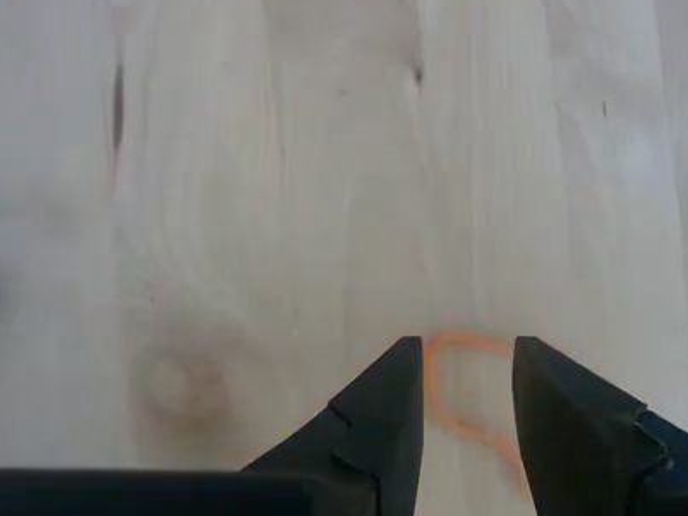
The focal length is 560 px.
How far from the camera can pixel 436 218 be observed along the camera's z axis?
6.85 inches

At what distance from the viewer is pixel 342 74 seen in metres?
0.172

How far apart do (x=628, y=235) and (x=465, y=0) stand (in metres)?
0.098

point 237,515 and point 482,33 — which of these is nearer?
point 237,515

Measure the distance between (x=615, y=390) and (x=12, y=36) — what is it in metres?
0.168

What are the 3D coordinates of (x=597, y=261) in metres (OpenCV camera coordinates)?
(0.088, 0.001, 0.183)

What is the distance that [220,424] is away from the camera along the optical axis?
160mm

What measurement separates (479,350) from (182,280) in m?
0.092

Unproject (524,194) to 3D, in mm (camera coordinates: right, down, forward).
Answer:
(60, -21, 180)

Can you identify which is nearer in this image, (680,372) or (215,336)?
(215,336)

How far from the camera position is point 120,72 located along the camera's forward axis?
161 mm

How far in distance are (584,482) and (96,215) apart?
13.8 cm

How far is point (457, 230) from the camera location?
0.175 meters

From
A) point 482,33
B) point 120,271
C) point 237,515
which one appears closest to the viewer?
point 237,515

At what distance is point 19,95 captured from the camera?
0.157 meters

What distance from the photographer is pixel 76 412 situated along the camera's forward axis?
154mm

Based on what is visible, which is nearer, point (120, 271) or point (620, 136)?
point (120, 271)

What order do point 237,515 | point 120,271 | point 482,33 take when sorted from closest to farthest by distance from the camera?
point 237,515 < point 120,271 < point 482,33

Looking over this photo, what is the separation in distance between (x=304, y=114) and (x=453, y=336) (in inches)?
3.23

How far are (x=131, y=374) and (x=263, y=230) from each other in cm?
5.2

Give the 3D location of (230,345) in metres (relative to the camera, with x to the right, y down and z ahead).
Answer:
(-0.031, 0.025, 0.161)

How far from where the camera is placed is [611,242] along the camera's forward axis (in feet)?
0.606

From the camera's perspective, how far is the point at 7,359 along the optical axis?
152 mm
